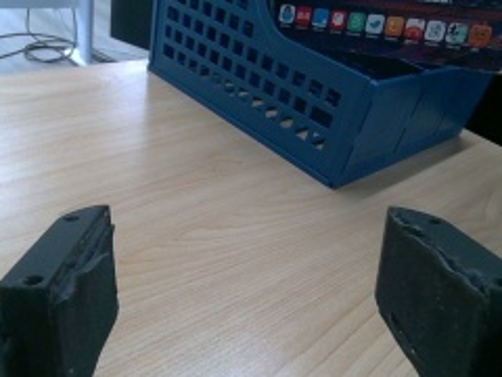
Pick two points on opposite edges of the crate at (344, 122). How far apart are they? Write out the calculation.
Real size ≈ 31.3 cm
Edge pixels: (154, 39), (440, 141)
Size in pixels = √((440 - 154)² + (141 - 39)²) = 304 px
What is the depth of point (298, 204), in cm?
34.2
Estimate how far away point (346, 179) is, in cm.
37.2
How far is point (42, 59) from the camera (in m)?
1.961
